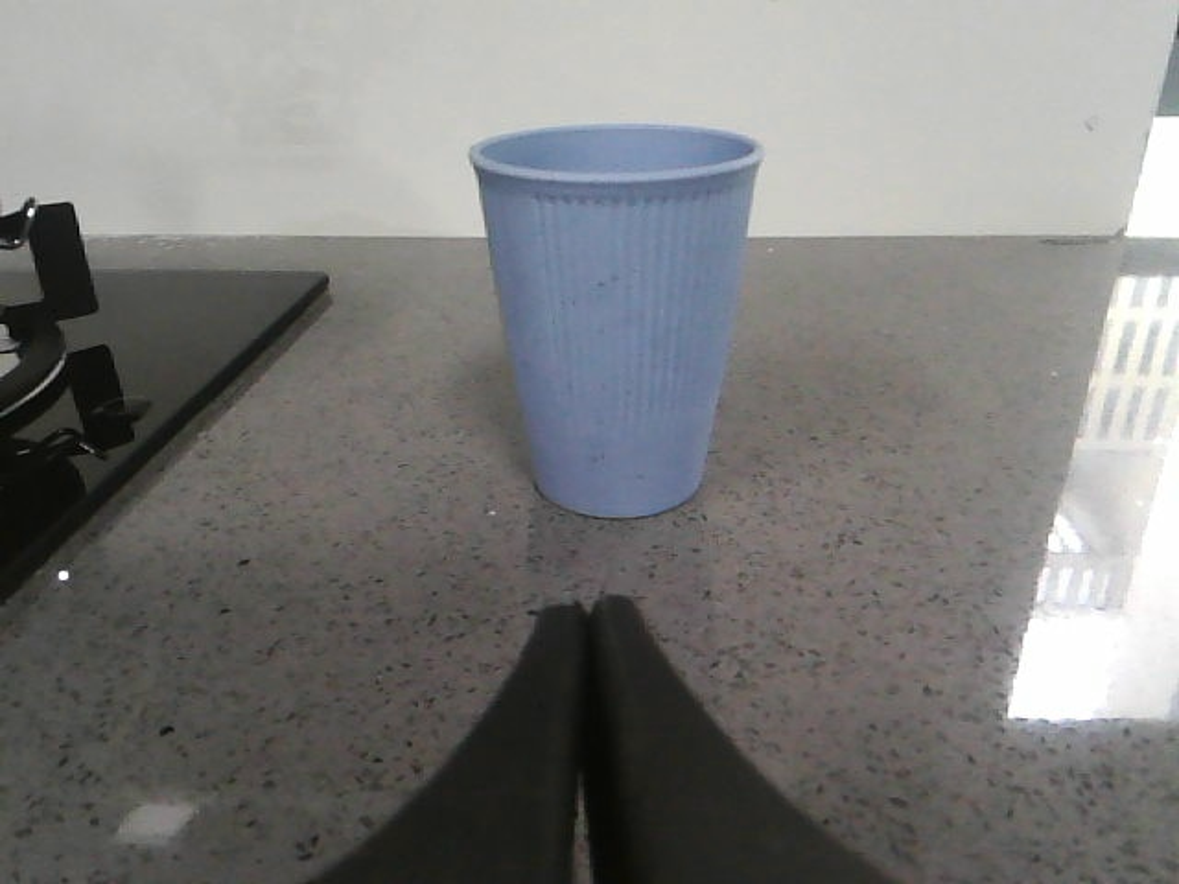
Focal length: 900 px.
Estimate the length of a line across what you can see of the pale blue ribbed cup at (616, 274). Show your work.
Physical size ≈ 12.5 cm
Endpoints: (616, 126), (616, 516)
Size in the image = 516 − 126 = 390 px
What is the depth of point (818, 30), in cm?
51.0
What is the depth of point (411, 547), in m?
0.267
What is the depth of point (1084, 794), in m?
0.188
